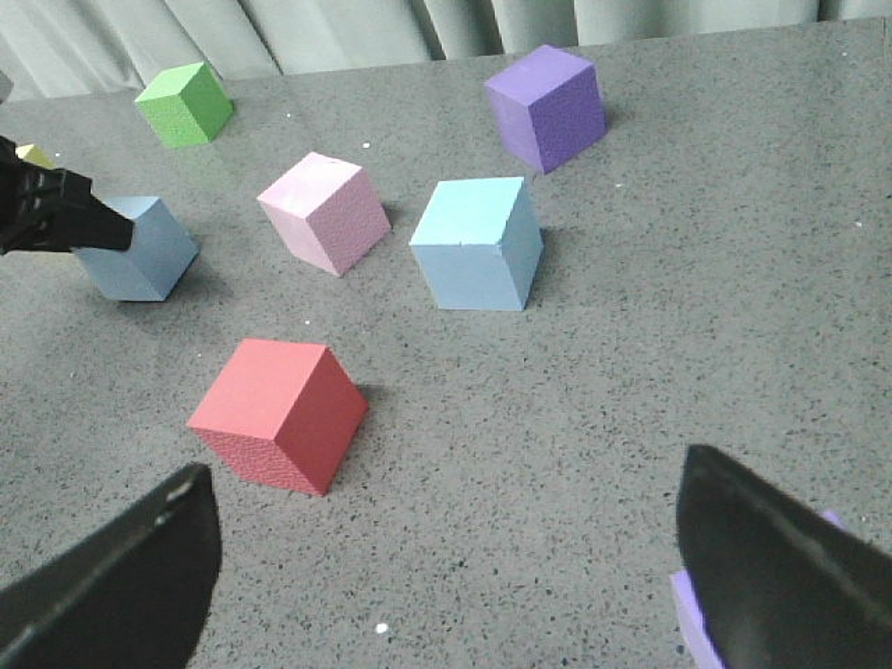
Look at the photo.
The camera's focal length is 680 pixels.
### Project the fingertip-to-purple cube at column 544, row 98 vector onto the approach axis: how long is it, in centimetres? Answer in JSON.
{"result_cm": 40.8}

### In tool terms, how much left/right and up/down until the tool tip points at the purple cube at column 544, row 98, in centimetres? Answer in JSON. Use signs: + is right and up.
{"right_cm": 6.6, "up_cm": 4.6}

